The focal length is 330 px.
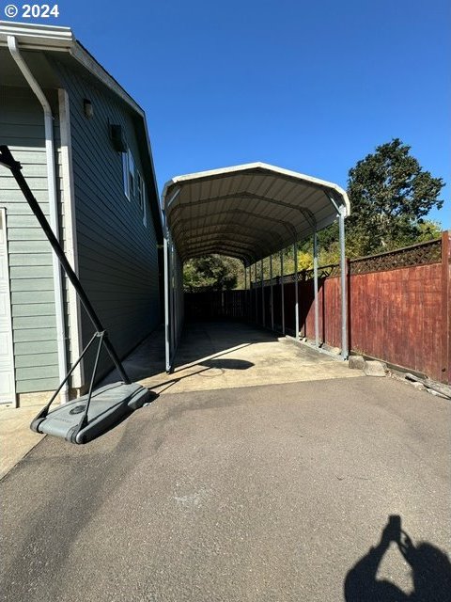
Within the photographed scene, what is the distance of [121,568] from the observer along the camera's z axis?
5.61 feet

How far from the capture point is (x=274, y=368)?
6008mm

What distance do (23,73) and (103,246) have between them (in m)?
2.52

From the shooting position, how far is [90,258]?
4824 millimetres

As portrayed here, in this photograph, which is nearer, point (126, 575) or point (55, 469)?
point (126, 575)

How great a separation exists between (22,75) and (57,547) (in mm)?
4755

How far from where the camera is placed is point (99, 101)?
5742 millimetres

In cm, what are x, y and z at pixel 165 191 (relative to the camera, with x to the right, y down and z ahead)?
(-98, -180, 540)

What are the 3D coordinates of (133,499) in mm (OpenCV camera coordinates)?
(-638, 1376, 2281)

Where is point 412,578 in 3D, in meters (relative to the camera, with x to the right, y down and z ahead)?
(0.92, 1.37, 1.62)

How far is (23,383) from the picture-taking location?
4.09 meters

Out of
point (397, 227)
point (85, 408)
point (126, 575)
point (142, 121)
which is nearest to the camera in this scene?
point (126, 575)

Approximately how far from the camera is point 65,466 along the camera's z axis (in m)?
2.74

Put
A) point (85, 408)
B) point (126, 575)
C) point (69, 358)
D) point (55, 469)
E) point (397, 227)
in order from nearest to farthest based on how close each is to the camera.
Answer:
1. point (126, 575)
2. point (55, 469)
3. point (85, 408)
4. point (69, 358)
5. point (397, 227)

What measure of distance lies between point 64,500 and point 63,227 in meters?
3.09

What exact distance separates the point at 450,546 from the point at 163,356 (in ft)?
20.3

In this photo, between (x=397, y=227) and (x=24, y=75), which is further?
(x=397, y=227)

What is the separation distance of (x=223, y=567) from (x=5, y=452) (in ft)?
7.78

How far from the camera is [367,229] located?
85.3ft

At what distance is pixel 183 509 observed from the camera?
2.17m

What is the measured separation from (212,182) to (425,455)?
5249mm

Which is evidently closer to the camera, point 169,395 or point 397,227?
point 169,395

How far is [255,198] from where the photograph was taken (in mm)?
7398
